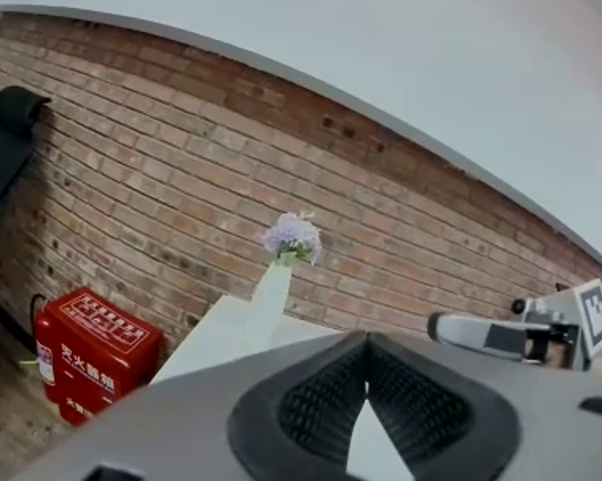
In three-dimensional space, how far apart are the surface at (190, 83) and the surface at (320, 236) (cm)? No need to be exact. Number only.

68

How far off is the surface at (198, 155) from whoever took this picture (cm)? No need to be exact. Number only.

74

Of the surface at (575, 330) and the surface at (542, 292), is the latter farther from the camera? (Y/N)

Y

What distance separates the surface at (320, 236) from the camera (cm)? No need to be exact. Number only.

77

